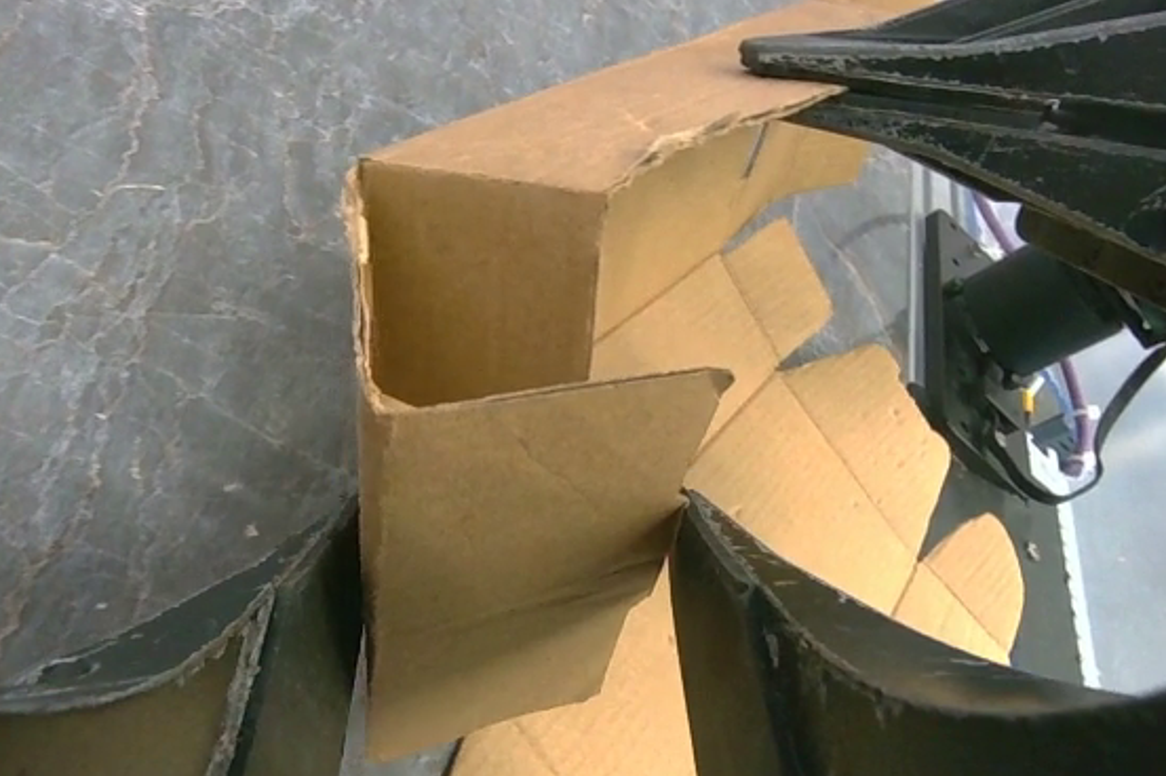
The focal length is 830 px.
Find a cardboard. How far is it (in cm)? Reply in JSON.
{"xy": [528, 437], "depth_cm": 11.0}
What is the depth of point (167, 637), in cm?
8.4
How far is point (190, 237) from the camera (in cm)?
20.8
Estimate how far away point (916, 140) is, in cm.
15.3
